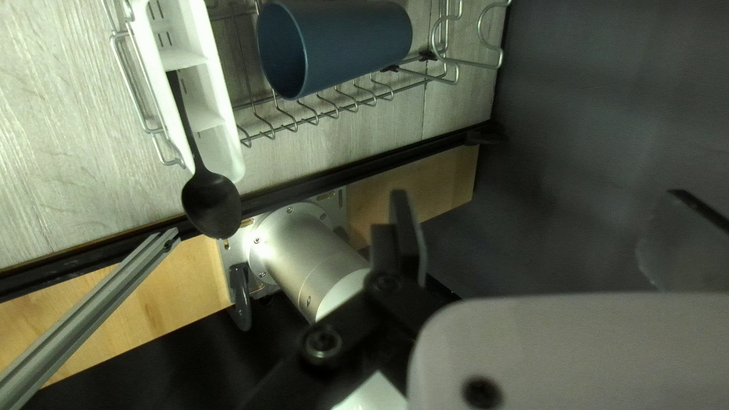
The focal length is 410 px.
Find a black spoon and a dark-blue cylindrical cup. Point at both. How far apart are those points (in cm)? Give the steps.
Black spoon: at (211, 199), depth ≈ 30.0 cm
Dark-blue cylindrical cup: at (332, 40), depth ≈ 37.3 cm
Difference across the image ≈ 16.8 cm
Depth difference = 37.3 - 30.0 = 7.3 cm
Total distance = sqrt(difference across the image^2 + depth difference^2) = sqrt(16.8^2 + 7.3^2) = 18.3 cm
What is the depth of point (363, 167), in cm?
57.0
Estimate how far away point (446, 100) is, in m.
0.62
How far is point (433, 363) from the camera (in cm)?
7.4
